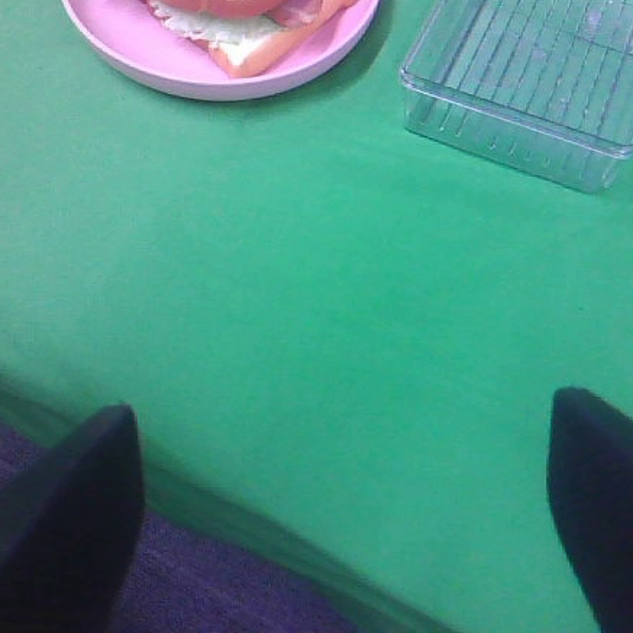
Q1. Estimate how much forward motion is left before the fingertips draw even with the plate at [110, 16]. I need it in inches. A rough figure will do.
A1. approx. 15 inches

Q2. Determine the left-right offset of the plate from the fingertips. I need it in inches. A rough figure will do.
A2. left: 5 inches

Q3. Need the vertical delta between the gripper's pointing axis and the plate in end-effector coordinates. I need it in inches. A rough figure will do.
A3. up: 2 inches

